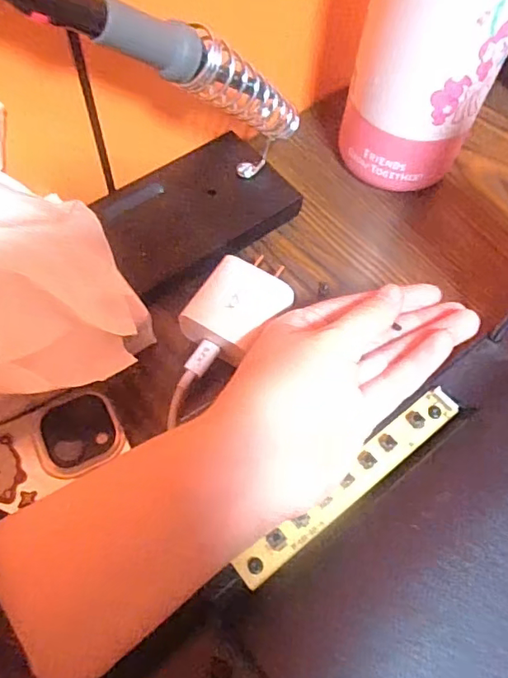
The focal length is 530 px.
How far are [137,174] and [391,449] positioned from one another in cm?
20.2

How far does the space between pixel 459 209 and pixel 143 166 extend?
194 mm

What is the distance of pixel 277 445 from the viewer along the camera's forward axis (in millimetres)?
184

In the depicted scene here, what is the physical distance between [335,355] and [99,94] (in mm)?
164

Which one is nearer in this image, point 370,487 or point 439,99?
point 370,487

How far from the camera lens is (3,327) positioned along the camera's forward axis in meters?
0.21

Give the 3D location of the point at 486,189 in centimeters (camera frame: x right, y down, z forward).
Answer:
(14.7, -9.5, 33.6)

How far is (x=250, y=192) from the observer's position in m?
0.30

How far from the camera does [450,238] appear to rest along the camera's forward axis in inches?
12.51

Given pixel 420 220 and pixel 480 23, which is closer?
pixel 480 23

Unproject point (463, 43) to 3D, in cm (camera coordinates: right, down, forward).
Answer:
(9.4, -13.4, 23.9)

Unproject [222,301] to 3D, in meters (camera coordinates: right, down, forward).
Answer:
(-0.015, -0.018, 0.253)

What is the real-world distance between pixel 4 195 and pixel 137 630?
0.569 ft

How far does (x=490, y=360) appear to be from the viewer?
25.7 cm

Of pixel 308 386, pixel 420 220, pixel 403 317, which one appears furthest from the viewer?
pixel 420 220

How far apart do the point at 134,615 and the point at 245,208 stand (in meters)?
0.21

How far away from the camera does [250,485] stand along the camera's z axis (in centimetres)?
17.9

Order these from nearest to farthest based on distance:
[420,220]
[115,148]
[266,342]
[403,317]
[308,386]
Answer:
[308,386]
[266,342]
[403,317]
[115,148]
[420,220]

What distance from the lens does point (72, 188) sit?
0.28 meters

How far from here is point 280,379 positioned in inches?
7.61

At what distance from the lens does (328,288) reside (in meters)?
0.29

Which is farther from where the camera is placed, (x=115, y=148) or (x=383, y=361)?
(x=115, y=148)

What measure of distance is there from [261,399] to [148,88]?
0.575 feet
